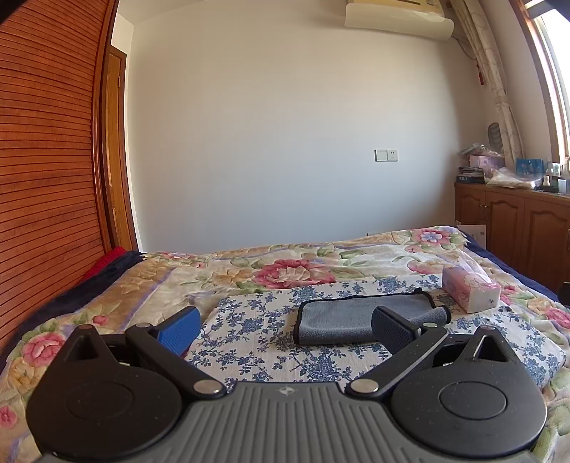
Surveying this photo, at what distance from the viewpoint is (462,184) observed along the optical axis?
162.6cm

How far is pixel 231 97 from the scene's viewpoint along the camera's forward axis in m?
1.66

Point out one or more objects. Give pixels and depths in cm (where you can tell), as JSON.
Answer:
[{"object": "grey towel", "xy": [342, 317], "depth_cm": 50.1}, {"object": "pink tissue box", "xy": [468, 291], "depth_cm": 43.3}, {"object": "flowered bedspread", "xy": [285, 263], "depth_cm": 95.1}, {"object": "blue-flowered white cloth", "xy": [249, 327], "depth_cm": 51.3}, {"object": "wooden wardrobe", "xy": [46, 177]}]

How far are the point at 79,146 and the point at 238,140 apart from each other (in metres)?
1.15

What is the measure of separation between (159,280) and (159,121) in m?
1.44

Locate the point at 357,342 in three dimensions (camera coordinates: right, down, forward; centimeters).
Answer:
(12.4, 18.8, 41.6)

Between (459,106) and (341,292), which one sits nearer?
(341,292)

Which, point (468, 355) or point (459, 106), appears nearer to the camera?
point (468, 355)

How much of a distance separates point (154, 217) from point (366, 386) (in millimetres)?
2079

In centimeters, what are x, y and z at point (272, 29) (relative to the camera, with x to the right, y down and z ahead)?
(-9.8, -148.8, 153.9)

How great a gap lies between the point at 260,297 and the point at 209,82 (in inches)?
64.95

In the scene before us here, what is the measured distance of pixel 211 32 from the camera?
1546 millimetres

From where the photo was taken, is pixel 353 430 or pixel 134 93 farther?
pixel 134 93

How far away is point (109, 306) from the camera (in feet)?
1.92

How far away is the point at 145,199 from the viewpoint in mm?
1831

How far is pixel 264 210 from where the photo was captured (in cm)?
182.9

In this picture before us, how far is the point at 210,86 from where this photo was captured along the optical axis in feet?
5.39

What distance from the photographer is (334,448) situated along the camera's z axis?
0.04 metres
